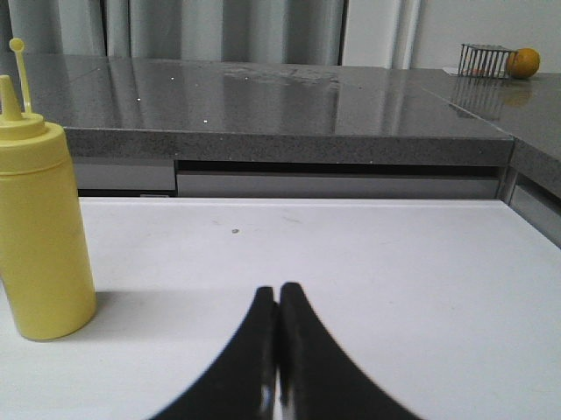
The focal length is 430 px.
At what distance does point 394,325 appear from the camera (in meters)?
0.376

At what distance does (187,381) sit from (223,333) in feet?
0.175

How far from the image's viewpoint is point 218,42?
1.085 metres

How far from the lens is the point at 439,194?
62.2 cm

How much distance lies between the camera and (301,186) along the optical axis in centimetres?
60.4

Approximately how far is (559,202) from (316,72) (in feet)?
2.044

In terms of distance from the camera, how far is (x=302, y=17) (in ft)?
3.574

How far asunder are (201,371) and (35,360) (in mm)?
124

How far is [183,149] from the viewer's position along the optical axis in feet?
1.811

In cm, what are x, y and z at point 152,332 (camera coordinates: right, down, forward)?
(-10.4, 10.9, 35.8)

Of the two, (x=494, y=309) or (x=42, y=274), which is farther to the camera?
(x=494, y=309)

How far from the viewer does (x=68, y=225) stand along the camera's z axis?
32.5 cm

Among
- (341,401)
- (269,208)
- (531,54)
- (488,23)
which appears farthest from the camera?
(488,23)

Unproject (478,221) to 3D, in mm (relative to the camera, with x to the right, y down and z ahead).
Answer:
(258, 28, 560)

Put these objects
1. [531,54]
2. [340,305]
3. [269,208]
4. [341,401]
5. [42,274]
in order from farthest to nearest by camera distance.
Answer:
[531,54]
[269,208]
[340,305]
[42,274]
[341,401]

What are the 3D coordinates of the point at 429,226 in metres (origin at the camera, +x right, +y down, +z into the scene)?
(0.190, 0.033, 0.542)

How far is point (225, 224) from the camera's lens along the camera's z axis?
52.7 centimetres

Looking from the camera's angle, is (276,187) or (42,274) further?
(276,187)

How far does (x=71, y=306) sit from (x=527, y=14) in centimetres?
123.7

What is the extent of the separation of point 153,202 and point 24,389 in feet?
0.983

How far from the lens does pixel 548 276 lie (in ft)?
1.491

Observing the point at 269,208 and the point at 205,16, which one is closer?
the point at 269,208

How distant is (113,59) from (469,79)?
835mm
